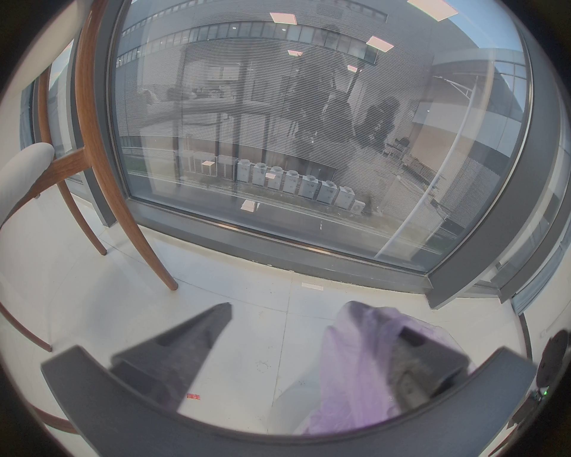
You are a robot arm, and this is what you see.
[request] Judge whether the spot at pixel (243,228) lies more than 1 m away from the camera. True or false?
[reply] False
